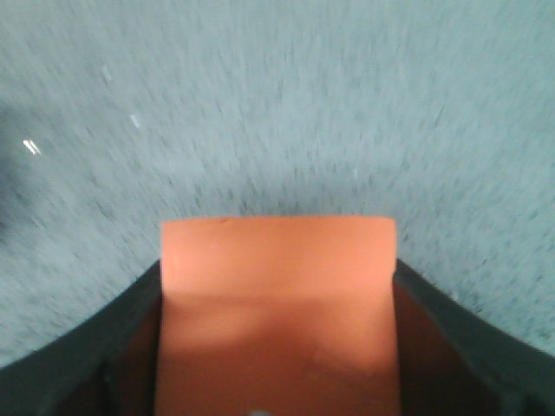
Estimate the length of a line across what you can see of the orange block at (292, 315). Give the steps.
Actual span: about 5.4 cm
Edge pixels: (162, 315), (394, 315)
Span in pixels = 394 - 162 = 232 px
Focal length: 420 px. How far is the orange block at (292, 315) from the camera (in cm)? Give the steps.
Depth = focal length * actual span / span in pixels = 420 * 5.4 / 232 = 9.8 cm
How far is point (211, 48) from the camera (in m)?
0.249
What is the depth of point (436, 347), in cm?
8.1
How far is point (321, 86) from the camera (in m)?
0.249
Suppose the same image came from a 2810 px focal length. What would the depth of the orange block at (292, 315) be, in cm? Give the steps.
Depth = focal length * actual span / span in pixels = 2810 * 5.4 / 232 = 65.4 cm
